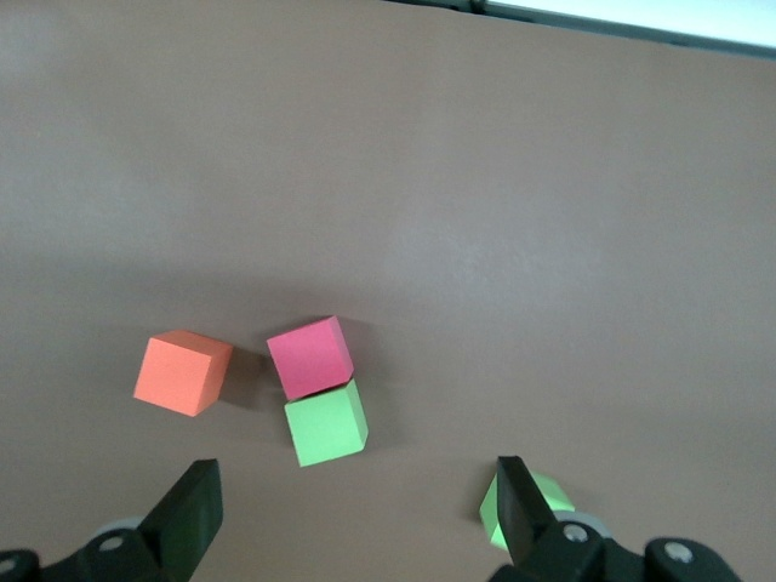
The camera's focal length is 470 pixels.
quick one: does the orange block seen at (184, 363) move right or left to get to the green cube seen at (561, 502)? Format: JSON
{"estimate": "right"}

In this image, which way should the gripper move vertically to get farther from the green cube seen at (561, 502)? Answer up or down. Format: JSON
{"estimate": "up"}

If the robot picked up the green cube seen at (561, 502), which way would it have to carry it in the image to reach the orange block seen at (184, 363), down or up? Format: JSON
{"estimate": "up"}

